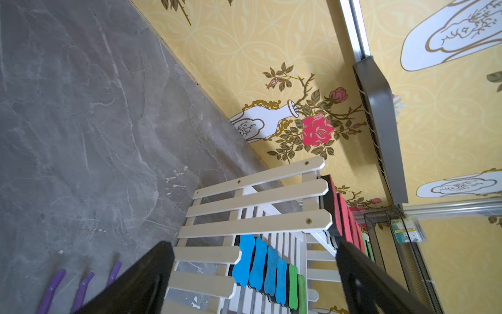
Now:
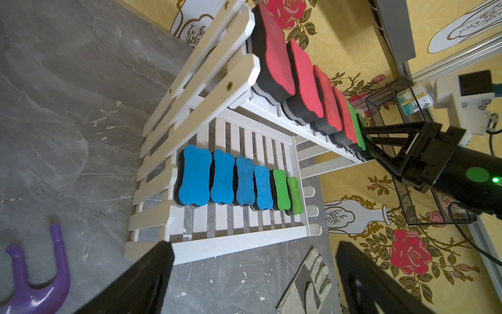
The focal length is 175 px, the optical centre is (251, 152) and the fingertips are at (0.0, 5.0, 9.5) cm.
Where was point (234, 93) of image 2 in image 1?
[312, 228]
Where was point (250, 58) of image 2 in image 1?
[326, 214]
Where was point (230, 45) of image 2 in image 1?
[309, 193]
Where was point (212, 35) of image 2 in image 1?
[290, 173]
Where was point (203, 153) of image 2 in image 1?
[250, 238]
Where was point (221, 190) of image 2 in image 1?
[256, 276]
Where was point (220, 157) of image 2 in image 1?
[259, 243]
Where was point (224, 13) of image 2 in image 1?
[305, 167]
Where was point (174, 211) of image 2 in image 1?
[234, 289]
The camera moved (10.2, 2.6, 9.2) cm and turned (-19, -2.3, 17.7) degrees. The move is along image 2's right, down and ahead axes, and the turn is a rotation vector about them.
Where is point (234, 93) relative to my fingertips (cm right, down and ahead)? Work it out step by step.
In image 1: (312, 228)
Lens distortion: small
With the camera's turn undone = (312, 228) rotated by (19, 2.3, -17.7) degrees = (326, 146)
Disparity in x = 326 - 234 = 92 px
Pixels from centre = 326 - 251 = 75 px
Depth = (focal length × move right - pixels from centre × move ahead) / disparity = (175 × 10.2 - 75 × 9.2) / 92 = (1785 - 690) / 92 = 1095 / 92 = 11.9 cm
Right of the camera ≈ -1.2 cm
Down from the camera ≈ -3.7 cm
From the fingertips = (right, down, depth) - fingertips = (-1.2, -3.7, 11.9) - (0.0, 5.0, 9.5) = (-1.2, -8.7, 2.4) cm
Would closing now pinch that exact spot? no
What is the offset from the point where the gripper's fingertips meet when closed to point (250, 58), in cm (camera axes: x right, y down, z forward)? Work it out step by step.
In image 1: (326, 214)
Lens distortion: small
With the camera's turn undone = (326, 214) rotated by (19, 2.3, -17.7) degrees = (338, 129)
Disparity in x = 338 - 250 = 88 px
Pixels from centre = 338 - 251 = 87 px
Depth = (focal length × move right - pixels from centre × move ahead) / disparity = (175 × 10.2 - 87 × 9.2) / 88 = (1785 - 800.4) / 88 = 984.6 / 88 = 11.2 cm
Right of the camera ≈ -0.1 cm
Down from the camera ≈ -5.7 cm
From the fingertips = (right, down, depth) - fingertips = (-0.1, -5.7, 11.2) - (0.0, 5.0, 9.5) = (-0.1, -10.7, 1.7) cm
Would closing now pinch that exact spot? no
